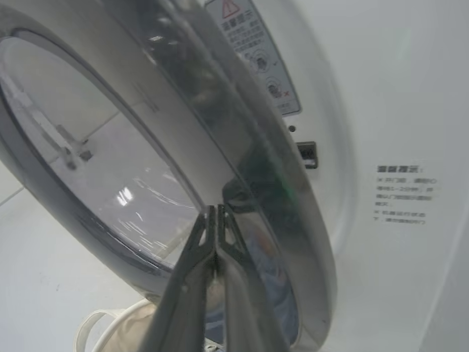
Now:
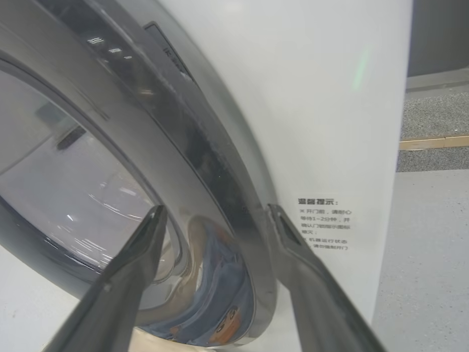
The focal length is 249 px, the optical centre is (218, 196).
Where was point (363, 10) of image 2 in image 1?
out of view
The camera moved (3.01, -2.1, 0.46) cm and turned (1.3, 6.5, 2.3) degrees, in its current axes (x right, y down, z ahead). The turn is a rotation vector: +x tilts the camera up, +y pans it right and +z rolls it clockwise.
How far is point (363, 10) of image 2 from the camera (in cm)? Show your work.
Same point in image 1: out of view, so can't triangulate
Depth by eye ≈ 9.5 cm
